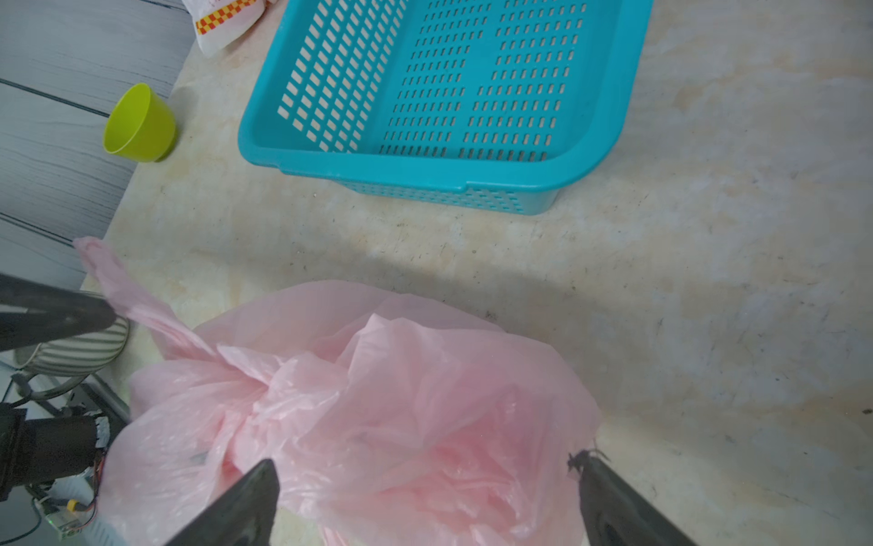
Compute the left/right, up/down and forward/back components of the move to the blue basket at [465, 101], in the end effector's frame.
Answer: 0.029 m to the right, 0.106 m up, 0.257 m forward
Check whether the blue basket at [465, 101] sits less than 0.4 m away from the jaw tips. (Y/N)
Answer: Y
